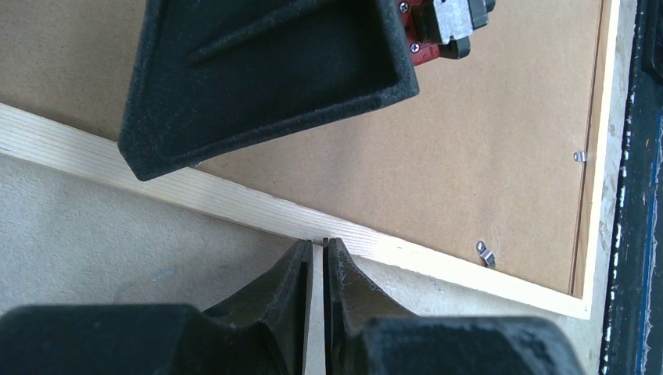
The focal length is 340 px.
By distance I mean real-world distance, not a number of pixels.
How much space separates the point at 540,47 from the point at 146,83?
0.970 ft

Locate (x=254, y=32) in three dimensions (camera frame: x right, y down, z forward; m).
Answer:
(-0.017, -0.034, 0.071)

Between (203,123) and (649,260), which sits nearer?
(203,123)

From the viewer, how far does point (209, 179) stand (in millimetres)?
139

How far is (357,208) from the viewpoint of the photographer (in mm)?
177

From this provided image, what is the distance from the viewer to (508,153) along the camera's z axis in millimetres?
241

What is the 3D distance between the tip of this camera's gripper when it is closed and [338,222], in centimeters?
2.3

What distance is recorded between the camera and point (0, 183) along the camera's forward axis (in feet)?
0.364

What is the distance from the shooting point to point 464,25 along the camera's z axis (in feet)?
0.223

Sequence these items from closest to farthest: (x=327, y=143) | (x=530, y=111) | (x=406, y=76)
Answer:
(x=406, y=76) < (x=327, y=143) < (x=530, y=111)

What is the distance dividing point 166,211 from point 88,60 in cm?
6.2

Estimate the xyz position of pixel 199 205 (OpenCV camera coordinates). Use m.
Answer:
(-0.056, 0.006, 0.137)

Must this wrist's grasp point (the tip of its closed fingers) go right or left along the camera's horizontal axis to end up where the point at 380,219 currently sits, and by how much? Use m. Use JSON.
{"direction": "right", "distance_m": 0.032}

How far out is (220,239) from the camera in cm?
14.5

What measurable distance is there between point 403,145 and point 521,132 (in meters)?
0.116

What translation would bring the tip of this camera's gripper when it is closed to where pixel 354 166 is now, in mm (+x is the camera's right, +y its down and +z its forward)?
(17, -38, 29)

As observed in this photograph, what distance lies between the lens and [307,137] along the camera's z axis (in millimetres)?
166

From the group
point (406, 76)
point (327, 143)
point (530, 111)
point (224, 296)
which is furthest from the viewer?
point (530, 111)

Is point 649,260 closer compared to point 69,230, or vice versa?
point 69,230

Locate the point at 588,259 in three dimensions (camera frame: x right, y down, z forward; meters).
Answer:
(0.211, 0.058, 0.278)

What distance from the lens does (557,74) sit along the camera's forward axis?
0.279 metres

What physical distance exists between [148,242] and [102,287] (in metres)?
0.022

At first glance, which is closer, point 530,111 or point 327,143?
point 327,143

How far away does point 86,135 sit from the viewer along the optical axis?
0.398 feet

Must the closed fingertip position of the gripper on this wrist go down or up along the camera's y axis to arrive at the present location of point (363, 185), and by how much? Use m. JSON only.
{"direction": "up", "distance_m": 0.028}

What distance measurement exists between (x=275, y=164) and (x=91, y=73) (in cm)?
7.8

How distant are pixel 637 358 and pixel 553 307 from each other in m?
0.171
